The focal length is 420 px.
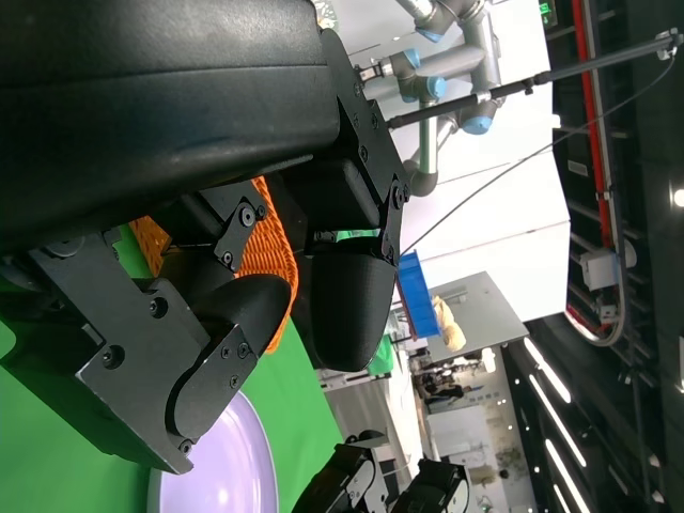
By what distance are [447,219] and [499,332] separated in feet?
2.74

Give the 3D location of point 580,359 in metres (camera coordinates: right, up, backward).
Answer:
(2.768, -1.225, -4.955)

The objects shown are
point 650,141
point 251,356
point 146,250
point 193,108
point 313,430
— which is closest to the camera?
point 193,108

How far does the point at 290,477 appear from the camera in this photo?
568 mm

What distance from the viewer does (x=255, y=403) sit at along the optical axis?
53.5 centimetres

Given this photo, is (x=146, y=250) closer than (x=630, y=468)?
Yes

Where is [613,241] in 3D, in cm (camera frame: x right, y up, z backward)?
(261.3, 16.0, -408.8)

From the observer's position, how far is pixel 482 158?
2084mm

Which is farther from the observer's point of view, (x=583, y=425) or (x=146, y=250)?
(x=583, y=425)

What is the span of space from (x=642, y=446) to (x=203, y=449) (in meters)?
5.10

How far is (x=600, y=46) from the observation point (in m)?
4.02

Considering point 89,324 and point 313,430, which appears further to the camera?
point 313,430

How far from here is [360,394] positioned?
138.9cm

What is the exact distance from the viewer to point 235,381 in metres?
0.10

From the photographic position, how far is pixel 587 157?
4527 millimetres

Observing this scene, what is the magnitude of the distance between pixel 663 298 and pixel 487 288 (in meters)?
2.80

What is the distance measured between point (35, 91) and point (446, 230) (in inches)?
89.36

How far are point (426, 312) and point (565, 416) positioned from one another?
4.96 m

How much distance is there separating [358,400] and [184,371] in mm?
1403

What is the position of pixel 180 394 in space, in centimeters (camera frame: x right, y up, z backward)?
(-3.3, -2.7, -8.1)

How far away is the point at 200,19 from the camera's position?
6.1cm

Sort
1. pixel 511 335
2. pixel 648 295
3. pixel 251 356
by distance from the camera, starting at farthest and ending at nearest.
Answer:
pixel 648 295, pixel 511 335, pixel 251 356

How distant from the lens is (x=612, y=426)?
461.0 cm
